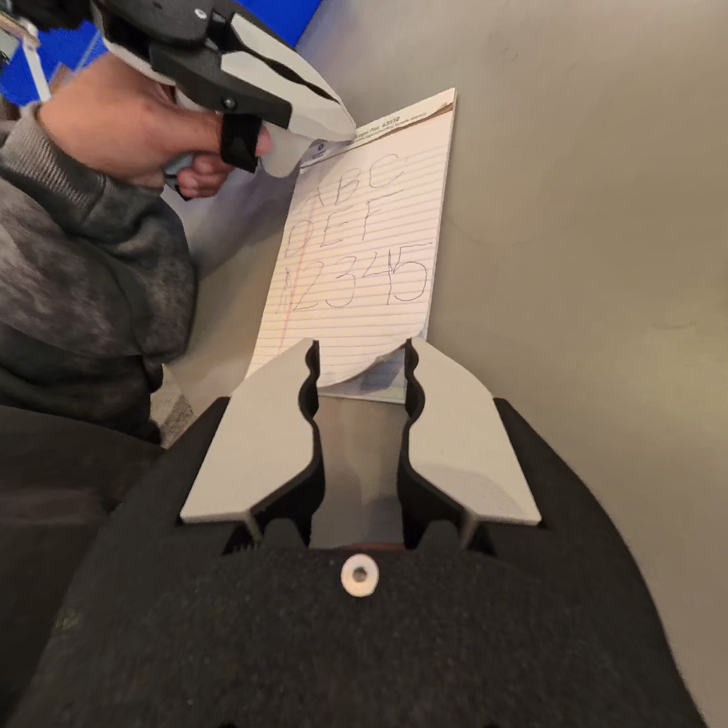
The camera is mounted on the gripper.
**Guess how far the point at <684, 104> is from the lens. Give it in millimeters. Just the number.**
132

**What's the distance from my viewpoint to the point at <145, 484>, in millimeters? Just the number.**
67

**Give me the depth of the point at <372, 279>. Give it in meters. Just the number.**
0.190

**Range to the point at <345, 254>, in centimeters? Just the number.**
20.8

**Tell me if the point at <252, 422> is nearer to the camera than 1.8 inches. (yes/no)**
No.

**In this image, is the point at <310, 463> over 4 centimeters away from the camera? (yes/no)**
Yes.

